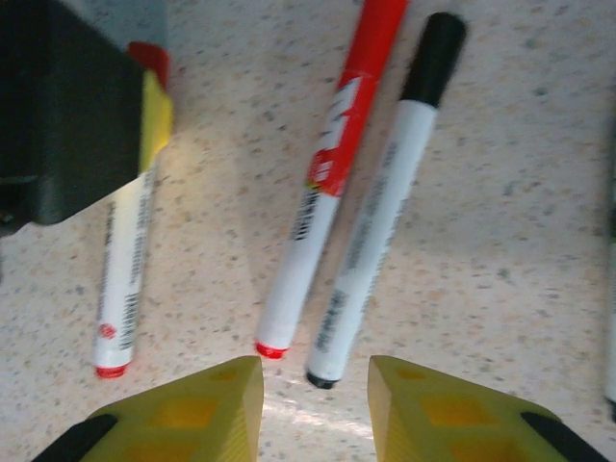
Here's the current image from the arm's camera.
Which is closer: the spot at column 231, row 404, the spot at column 357, row 200? Answer: The spot at column 231, row 404, I think.
distance the spot at column 568, row 361 and the spot at column 319, row 325 Answer: Just about 95 millimetres.
How far away does the spot at column 319, row 325 sit from the point where this was shot? Answer: I'd say 148 millimetres.
what depth is the spot at column 255, row 99 at Answer: Estimated at 157 millimetres.
How far apart are the spot at column 255, row 99 and the spot at column 231, row 404 in real space, point to point? Answer: Best guess: 125 millimetres.
Need depth of the spot at column 506, row 258 from the camera. Answer: 142 millimetres, roughly.
What depth would a depth sensor at the camera report for the spot at column 322, row 249? Answer: 156 millimetres, roughly.
